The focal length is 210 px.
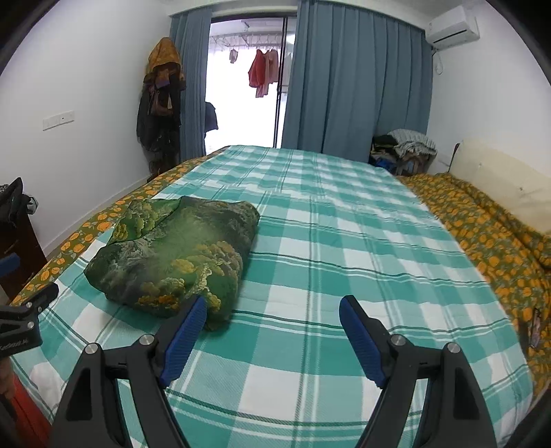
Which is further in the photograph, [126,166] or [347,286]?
[126,166]

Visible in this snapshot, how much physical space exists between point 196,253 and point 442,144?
100.51 inches

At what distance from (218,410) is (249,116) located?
3.58 m

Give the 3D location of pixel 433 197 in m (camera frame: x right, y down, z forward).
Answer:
(0.993, -0.247, 1.003)

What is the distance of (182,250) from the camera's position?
35.2 centimetres

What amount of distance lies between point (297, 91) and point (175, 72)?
4.445 feet

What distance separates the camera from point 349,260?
1.755 ft

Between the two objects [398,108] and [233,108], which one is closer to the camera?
[398,108]

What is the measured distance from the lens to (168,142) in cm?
214.6

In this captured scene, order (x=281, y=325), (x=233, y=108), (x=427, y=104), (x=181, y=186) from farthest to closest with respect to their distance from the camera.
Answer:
(x=233, y=108) → (x=427, y=104) → (x=181, y=186) → (x=281, y=325)

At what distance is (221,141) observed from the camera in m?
3.23

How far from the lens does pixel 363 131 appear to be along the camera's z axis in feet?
6.47

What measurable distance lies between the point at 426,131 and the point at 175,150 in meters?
3.17

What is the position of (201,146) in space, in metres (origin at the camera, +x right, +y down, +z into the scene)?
(-0.924, -1.212, 2.533)

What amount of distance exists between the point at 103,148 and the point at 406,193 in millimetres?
2611

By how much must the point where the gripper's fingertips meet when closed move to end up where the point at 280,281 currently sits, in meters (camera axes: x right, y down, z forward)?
(0.019, 0.056, 0.324)

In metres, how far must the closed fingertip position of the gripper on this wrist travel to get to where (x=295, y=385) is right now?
0.22

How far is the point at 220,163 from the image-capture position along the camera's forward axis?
1.17 metres

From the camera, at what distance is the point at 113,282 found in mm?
278

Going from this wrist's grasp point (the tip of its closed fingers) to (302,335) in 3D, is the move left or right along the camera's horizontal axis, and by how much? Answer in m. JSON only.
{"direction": "right", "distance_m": 0.053}

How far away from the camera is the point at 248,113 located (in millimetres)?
3006

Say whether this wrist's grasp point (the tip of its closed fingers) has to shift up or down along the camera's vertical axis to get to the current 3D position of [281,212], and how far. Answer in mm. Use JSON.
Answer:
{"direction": "up", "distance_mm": 125}

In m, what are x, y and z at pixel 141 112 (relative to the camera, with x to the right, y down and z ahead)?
(-1.414, -1.373, 1.689)

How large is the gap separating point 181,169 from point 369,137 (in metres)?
1.98

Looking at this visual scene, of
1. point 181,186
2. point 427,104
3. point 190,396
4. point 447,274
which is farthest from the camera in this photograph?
point 427,104

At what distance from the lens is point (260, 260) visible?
503mm
